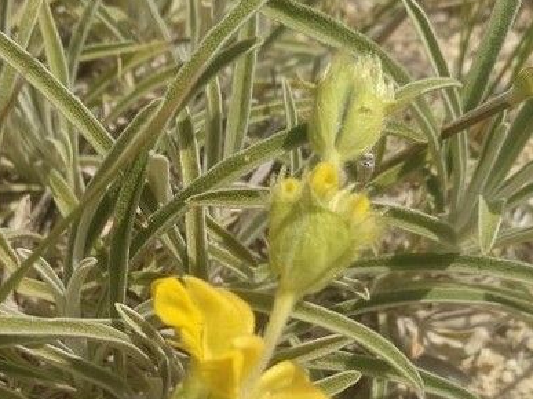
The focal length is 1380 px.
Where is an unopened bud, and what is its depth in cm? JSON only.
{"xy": [316, 230], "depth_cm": 22.5}
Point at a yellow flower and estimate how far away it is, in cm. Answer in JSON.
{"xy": [238, 396], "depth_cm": 22.1}
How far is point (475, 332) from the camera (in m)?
0.38
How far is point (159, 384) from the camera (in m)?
0.28
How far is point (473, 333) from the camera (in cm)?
37.9
